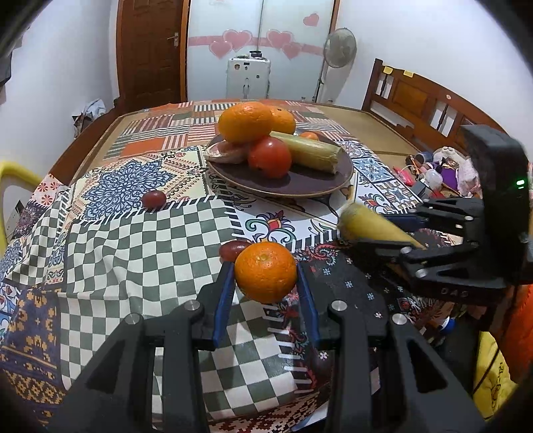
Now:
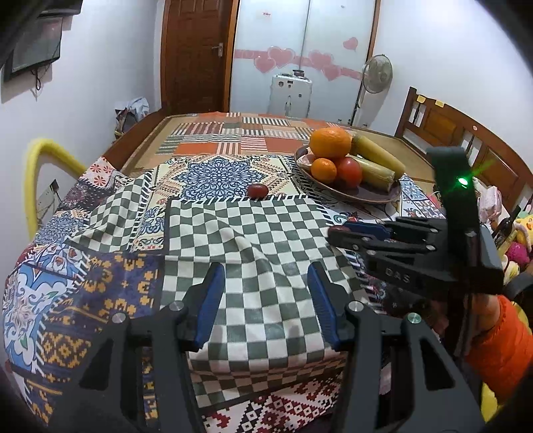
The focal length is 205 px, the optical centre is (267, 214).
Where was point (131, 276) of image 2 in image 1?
[40, 313]
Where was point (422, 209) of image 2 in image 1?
[386, 193]
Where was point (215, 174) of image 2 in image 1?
[122, 183]
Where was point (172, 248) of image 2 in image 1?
[68, 281]
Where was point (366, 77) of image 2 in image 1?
[328, 52]
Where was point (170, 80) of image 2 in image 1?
[127, 77]
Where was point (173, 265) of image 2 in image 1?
[65, 302]
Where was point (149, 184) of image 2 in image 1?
[66, 204]
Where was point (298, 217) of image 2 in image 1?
[196, 229]
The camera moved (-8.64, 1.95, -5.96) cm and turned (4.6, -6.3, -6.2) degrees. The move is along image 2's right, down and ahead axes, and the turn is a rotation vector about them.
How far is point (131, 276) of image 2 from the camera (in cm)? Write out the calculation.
Match in image 1: (40, 313)
Lens distortion: too large to triangulate
Estimated depth ≈ 15.6 cm
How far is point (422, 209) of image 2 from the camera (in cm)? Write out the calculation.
Match in image 1: (386, 193)
Lens distortion: too large to triangulate
Estimated depth ≈ 30.3 cm
